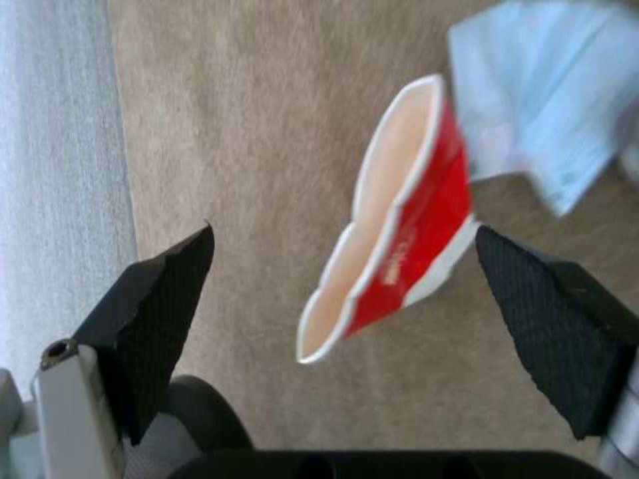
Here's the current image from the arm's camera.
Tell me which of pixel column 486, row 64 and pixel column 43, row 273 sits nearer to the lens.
pixel column 486, row 64

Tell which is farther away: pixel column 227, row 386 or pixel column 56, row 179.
pixel column 56, row 179

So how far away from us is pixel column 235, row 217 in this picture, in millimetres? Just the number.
384

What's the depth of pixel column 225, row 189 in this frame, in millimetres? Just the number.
393

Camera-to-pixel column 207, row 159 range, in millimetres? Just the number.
416

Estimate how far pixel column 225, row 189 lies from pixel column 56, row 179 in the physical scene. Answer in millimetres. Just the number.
745

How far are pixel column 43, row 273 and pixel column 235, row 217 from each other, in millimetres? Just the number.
897

